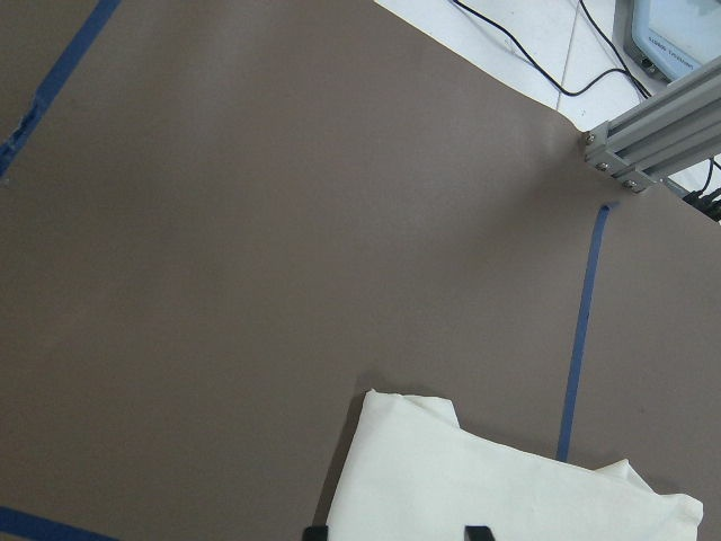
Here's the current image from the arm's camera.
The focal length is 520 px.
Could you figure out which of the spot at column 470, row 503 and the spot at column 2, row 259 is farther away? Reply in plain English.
The spot at column 470, row 503 lies farther out.
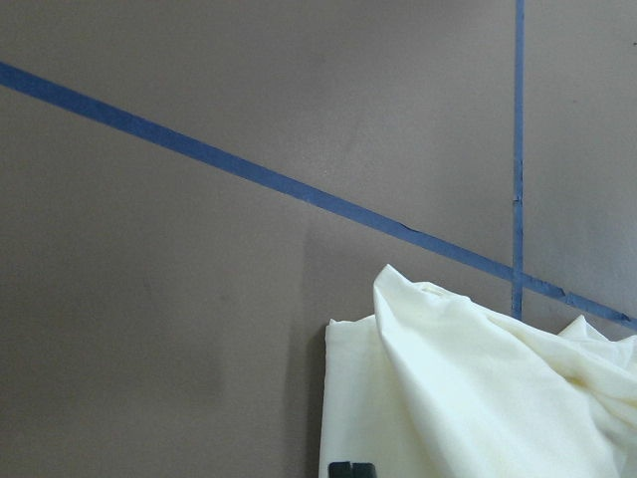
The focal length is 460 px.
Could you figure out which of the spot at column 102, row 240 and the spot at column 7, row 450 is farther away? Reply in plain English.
The spot at column 102, row 240 lies farther out.
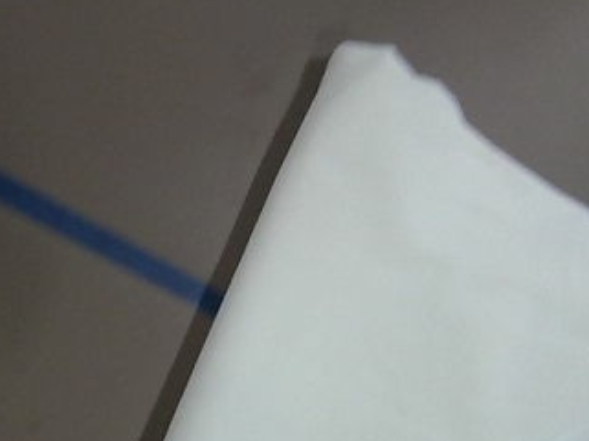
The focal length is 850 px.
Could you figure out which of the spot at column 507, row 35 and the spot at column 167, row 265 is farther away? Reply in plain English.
The spot at column 507, row 35 lies farther out.
